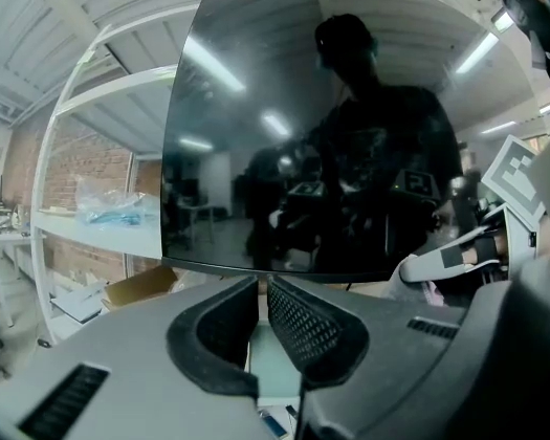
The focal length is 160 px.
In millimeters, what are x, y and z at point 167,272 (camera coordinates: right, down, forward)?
(-476, 251, 615)

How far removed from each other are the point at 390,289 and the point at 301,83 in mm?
296

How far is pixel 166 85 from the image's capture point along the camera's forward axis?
0.917 feet

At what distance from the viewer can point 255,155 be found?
0.197m

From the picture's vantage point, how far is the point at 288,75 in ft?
0.573

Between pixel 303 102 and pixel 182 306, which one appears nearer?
pixel 182 306

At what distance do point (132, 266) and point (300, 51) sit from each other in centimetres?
144.3

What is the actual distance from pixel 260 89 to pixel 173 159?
174mm

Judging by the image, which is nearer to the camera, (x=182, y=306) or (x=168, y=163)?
(x=182, y=306)

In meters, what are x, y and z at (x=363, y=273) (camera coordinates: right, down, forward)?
(0.115, 0.073, 0.195)

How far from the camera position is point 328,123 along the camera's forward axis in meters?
0.180

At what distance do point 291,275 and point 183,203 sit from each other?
0.187 meters

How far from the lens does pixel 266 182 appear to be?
0.199 metres

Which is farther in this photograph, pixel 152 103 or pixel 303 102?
pixel 152 103

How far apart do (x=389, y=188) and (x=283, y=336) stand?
0.201 metres

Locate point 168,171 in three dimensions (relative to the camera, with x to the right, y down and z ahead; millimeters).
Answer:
(-172, -75, 215)

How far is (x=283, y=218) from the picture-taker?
0.663 feet

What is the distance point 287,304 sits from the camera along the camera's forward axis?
0.091 meters

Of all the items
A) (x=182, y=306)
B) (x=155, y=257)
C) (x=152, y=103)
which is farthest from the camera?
(x=152, y=103)

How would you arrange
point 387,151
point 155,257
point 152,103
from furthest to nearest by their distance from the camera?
point 152,103, point 155,257, point 387,151

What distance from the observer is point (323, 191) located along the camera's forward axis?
19.2cm

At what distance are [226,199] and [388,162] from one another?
0.726 ft

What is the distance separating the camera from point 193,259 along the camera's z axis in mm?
225
